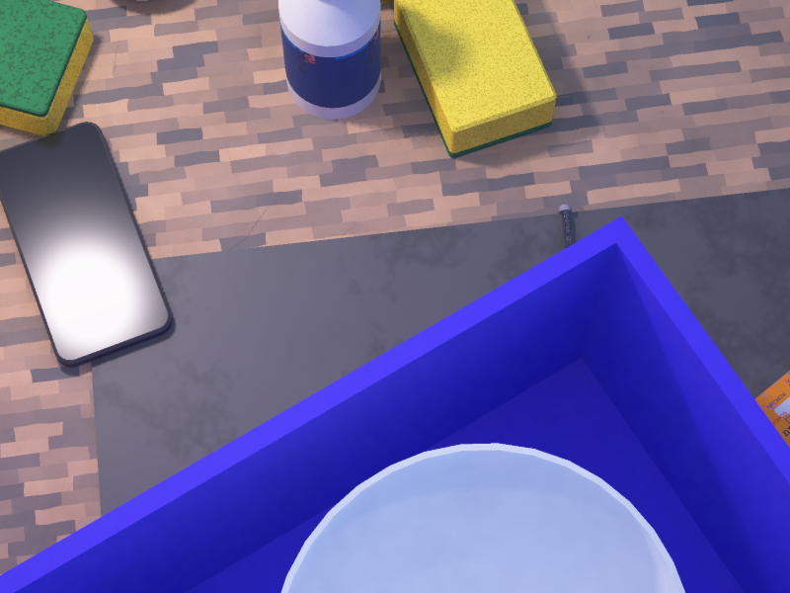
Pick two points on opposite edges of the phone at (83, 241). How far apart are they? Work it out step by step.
Real size ≈ 7.0 cm
Edges: (23, 264), (136, 222)
Size in the image = √((136 - 23)² + (264 - 222)²) = 121 px
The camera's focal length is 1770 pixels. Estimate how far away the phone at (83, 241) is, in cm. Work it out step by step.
Distance from the camera = focal length × real size / size in the image = 1770 × 7.0 / 121 = 102.4 cm
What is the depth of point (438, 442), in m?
1.000
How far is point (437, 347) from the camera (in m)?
0.845
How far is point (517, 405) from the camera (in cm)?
100.8
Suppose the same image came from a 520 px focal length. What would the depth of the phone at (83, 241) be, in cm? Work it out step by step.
Distance from the camera = focal length × real size / size in the image = 520 × 7.0 / 121 = 30.1 cm
